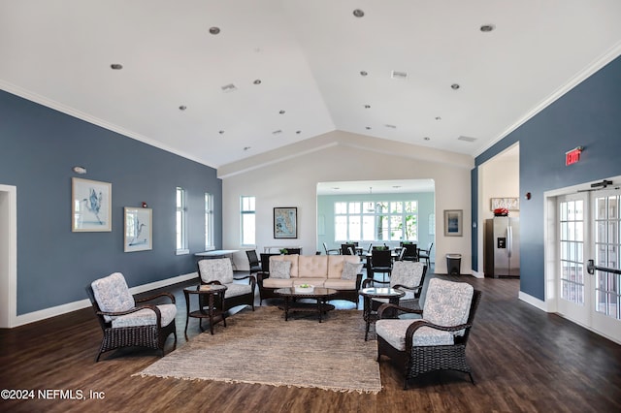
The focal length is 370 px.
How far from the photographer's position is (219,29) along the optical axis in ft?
16.2

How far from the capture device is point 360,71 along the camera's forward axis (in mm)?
6238

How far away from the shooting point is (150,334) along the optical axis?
400 centimetres

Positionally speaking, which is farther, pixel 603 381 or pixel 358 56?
pixel 358 56

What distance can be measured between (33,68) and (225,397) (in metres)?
4.78

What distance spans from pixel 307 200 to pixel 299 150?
155 centimetres

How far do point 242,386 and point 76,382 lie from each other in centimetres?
152

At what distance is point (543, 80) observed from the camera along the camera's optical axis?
5.23 metres

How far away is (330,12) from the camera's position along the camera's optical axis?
467cm

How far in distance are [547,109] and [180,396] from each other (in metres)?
6.36

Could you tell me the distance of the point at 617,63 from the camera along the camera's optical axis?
4145 millimetres

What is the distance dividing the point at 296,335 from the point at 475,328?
96.8 inches

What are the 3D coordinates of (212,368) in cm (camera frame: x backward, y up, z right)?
(-367, -160, -96)

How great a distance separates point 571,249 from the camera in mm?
5504

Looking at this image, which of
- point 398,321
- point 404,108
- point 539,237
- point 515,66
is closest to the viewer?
point 398,321

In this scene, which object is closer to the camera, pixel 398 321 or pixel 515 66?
pixel 398 321

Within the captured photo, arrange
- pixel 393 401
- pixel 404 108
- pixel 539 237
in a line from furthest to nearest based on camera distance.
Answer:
pixel 404 108 → pixel 539 237 → pixel 393 401

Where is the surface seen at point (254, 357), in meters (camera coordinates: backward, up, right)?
(-4.00, -1.62, -0.60)

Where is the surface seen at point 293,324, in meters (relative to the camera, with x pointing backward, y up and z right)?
(-5.32, -1.68, -0.24)

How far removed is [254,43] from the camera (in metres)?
5.47

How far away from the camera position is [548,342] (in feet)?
14.6

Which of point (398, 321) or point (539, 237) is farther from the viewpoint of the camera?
point (539, 237)

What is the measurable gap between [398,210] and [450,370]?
13093mm
